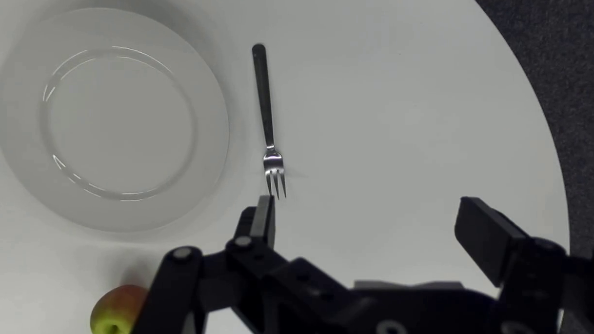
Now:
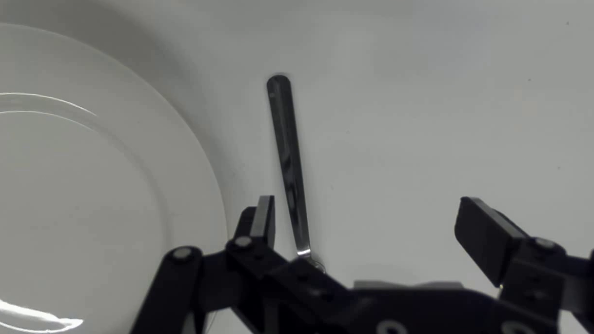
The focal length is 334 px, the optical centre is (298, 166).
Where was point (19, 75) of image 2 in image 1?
[120, 37]
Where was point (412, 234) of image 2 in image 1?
[332, 139]
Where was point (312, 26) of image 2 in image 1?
[278, 17]
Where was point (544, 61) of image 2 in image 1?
[408, 43]
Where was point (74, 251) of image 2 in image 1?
[144, 138]
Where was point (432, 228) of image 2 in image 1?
[343, 136]
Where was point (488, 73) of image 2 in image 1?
[376, 48]
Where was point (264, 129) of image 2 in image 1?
[250, 74]
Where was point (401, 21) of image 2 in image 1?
[328, 16]
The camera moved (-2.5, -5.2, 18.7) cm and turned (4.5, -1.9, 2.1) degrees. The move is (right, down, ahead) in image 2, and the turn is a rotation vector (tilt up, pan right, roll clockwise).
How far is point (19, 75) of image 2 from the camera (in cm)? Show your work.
In image 1: (120, 37)
Lens distortion: small
With the camera's turn undone = (120, 37) rotated by (-4.5, 1.9, -2.1) degrees = (134, 74)
Parallax in x = 134 - 19 = 115 px
Pixels from centre = 134 - 298 = -164 px
Depth = (focal length · move right - pixels from centre · move ahead) / parallax = (334 · (-2.5) - (-164) · 18.7) / 115 = (-835 - (-3066.8)) / 115 = 2231.8 / 115 = 19.4 cm
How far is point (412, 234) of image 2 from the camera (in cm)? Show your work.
In image 1: (332, 139)
Lens distortion: small
With the camera's turn undone = (332, 139) rotated by (-4.5, 1.9, -2.1) degrees = (343, 164)
Parallax in y = 164 - 234 = -70 px
Pixels from centre = 164 - 166 = -2 px
Depth = (focal length · move down - pixels from centre · move ahead) / parallax = (334 · (-5.2) - (-2) · 18.7) / (-70) = (-1736.8 - (-37.4)) / (-70) = -1699.4 / (-70) = 24.3 cm
